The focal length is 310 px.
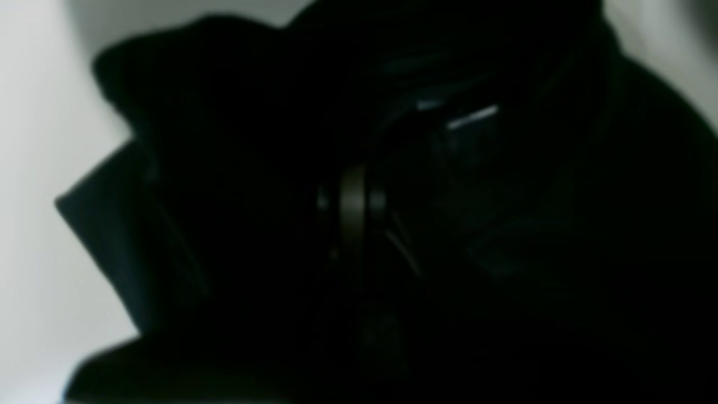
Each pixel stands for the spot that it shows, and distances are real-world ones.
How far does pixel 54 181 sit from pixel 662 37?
279 millimetres

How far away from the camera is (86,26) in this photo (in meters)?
0.157

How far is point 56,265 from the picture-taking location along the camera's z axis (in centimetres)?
17.1

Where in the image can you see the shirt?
(561, 253)

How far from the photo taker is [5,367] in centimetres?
18.7

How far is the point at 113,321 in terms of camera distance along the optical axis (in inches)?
6.42

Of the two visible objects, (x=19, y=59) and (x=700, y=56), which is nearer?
(x=700, y=56)

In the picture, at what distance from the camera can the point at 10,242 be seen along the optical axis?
7.06 inches

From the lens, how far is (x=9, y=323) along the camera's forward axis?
0.184 m

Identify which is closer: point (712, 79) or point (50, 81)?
point (712, 79)

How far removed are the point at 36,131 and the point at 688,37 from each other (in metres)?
0.294

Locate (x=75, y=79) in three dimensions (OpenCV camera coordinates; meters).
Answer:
(-0.150, -0.065, 0.160)

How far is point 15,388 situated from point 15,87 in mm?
183

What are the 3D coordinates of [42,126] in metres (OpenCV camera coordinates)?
(-0.175, -0.042, 0.167)

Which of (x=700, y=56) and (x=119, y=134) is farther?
(x=119, y=134)

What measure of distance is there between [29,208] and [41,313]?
0.062m

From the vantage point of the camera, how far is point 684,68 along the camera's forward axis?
0.097 metres

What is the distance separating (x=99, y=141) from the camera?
159mm
